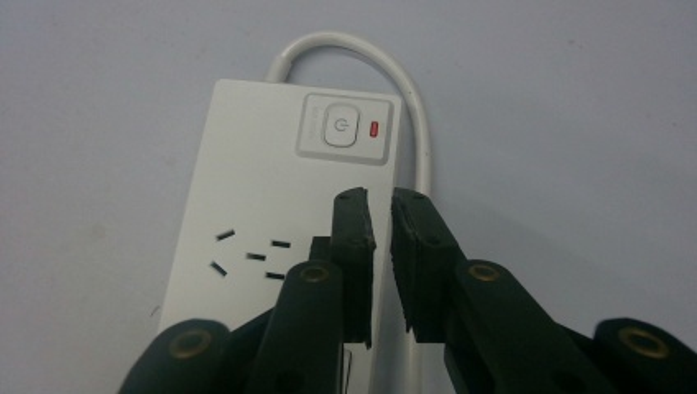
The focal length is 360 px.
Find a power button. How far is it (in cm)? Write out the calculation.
Position in the image: (342, 112)
Edges: (324, 125), (357, 125)
Apparent size = 357 − 324 = 33 px
Actual size ≈ 1.4 cm
Depth = focal length × actual size ÷ apparent size = 360 × 1.4 ÷ 33 = 15.3 cm
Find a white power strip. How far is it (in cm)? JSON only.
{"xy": [298, 143], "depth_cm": 15.0}
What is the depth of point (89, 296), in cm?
16.9
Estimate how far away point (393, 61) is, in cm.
17.8
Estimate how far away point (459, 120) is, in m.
0.175
